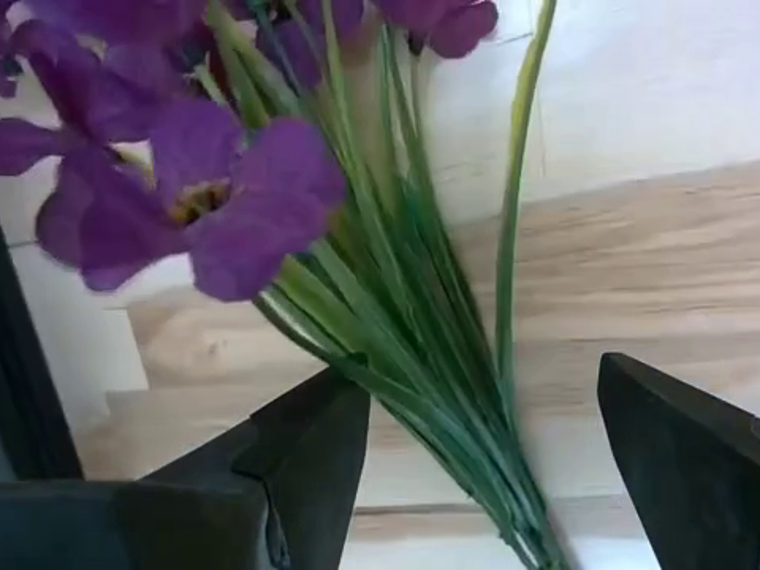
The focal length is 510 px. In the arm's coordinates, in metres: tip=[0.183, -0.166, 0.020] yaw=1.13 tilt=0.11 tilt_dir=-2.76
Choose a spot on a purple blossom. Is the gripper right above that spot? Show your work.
Purple blossom: at (448, 24)
Spot straight below the gripper: (484, 328)
Gap right in the image ≈ -0.010 m
Gap up in the image ≈ 0.075 m
Image right, in the arm's axes = (cos(yaw), sin(yaw)) = (cos(1.13), sin(1.13)) = (0.427, 0.904)
Image up, in the arm's axes = (-sin(yaw), cos(yaw)) = (-0.904, 0.427)
Move = gap right * image right + gap up * image up = -0.010 * (0.427, 0.904) + 0.075 * (-0.904, 0.427) = (-0.072, 0.023) m
Target = tip + move = (0.183, -0.166) + (-0.072, 0.023) = (0.111, -0.143) m
Length of the move = sqrt((-0.072)^2 + 0.023^2) = 0.076 m
Lined up (within 0.02 m)? 0.076 >= 0.02, so no
